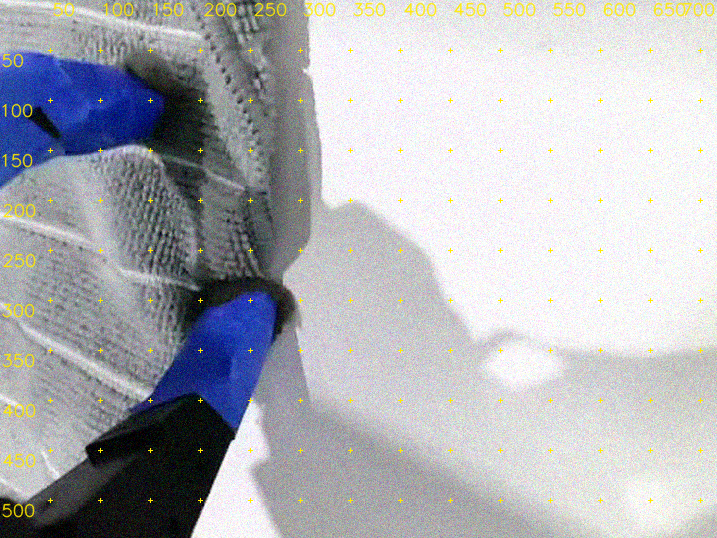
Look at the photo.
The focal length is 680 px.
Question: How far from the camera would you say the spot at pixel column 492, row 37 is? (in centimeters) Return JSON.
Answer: {"result_cm": 11.5}

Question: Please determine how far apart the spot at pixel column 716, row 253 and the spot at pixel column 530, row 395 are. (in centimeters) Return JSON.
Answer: {"result_cm": 4.1}

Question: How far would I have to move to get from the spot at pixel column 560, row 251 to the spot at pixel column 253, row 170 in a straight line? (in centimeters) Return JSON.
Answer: {"result_cm": 6.2}

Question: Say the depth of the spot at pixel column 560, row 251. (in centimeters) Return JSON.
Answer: {"result_cm": 12.1}

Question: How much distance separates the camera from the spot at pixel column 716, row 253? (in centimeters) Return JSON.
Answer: {"result_cm": 11.0}

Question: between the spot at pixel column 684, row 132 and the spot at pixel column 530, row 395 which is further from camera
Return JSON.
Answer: {"result": "spot at pixel column 530, row 395"}

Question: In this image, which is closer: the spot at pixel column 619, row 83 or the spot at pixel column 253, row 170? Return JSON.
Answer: {"result": "spot at pixel column 619, row 83"}

